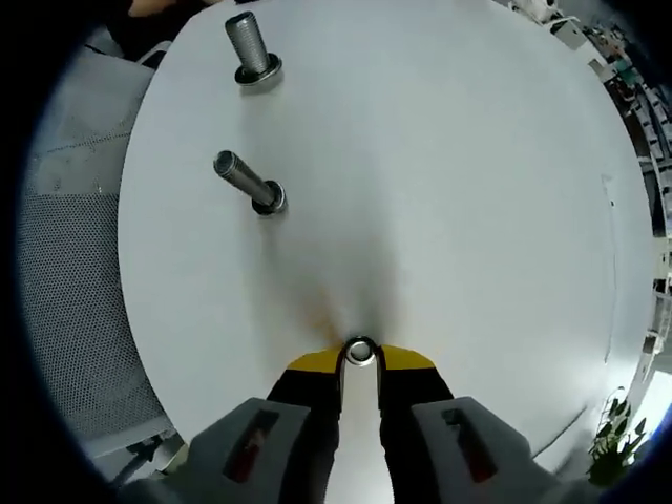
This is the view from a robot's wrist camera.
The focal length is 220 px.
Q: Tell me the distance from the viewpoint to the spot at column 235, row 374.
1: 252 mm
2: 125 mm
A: 2
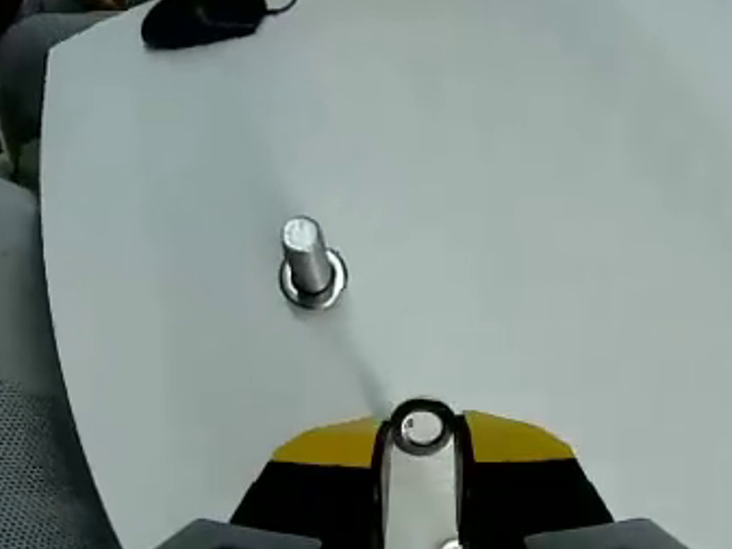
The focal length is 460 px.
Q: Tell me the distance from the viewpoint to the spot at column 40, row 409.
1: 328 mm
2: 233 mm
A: 2
